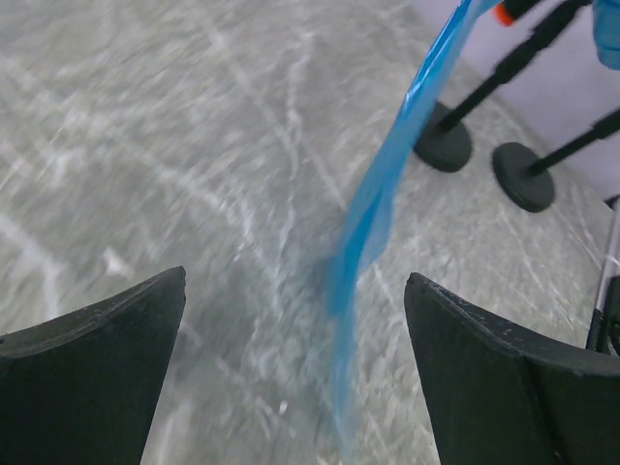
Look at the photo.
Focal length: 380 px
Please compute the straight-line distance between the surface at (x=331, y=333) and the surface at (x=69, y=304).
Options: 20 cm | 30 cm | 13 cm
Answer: 20 cm
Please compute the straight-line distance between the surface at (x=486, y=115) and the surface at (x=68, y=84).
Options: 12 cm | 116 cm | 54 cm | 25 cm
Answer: 54 cm
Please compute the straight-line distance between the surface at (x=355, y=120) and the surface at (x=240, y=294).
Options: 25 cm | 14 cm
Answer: 25 cm
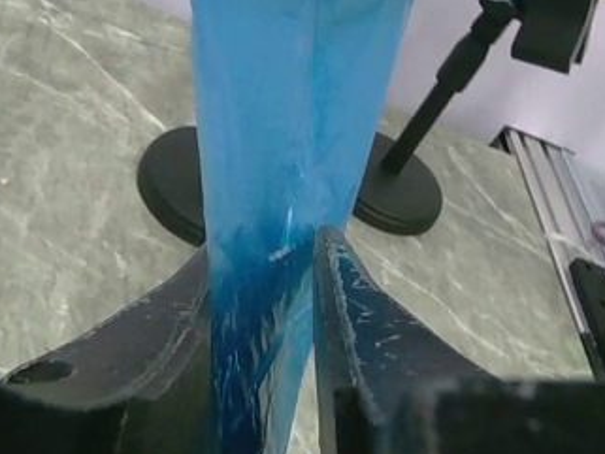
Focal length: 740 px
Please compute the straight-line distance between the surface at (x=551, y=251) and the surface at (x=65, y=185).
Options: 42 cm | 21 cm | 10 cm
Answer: 42 cm
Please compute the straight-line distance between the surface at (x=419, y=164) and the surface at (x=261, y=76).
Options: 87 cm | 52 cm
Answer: 52 cm
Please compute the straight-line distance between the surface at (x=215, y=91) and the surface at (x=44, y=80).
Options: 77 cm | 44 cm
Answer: 44 cm
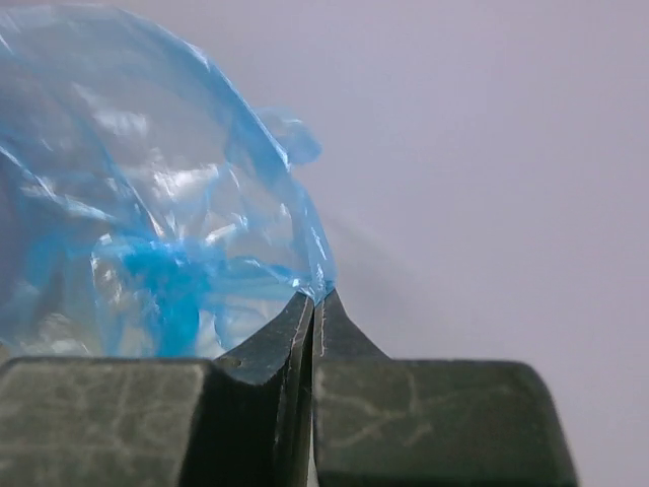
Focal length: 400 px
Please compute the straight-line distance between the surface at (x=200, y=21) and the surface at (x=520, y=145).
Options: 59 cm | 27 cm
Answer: 27 cm
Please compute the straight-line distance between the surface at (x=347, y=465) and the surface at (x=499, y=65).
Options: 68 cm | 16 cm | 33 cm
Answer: 33 cm
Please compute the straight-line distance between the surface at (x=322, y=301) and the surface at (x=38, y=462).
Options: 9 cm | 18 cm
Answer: 9 cm
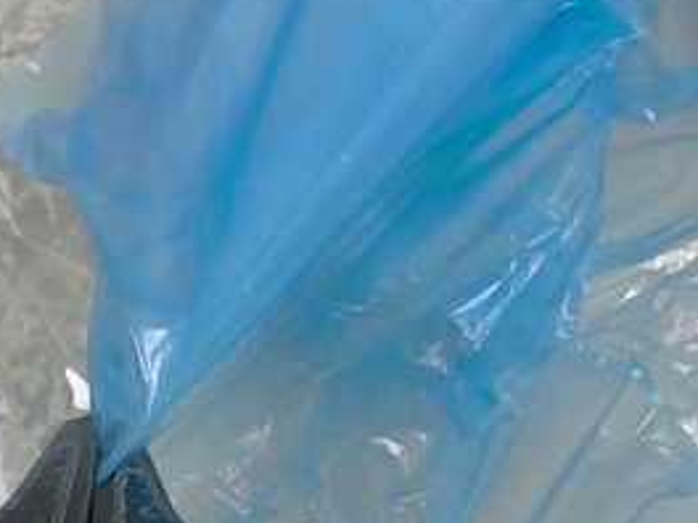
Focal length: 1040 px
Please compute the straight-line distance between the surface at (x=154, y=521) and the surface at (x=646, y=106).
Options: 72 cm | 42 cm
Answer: 42 cm
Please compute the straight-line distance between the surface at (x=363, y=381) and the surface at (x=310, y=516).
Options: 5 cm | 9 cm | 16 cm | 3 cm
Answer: 5 cm
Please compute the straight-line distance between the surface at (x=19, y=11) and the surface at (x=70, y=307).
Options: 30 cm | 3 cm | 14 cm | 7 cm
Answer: 14 cm
